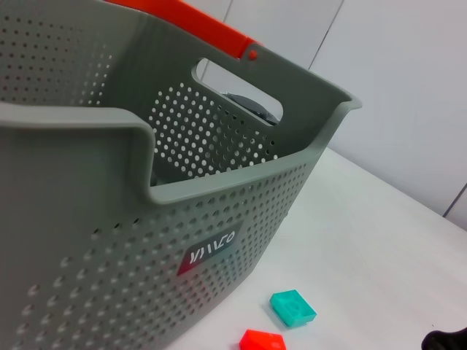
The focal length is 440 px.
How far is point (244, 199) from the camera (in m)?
0.265
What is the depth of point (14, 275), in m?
0.150
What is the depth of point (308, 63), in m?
0.946
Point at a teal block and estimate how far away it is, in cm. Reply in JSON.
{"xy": [294, 311], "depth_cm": 40.0}
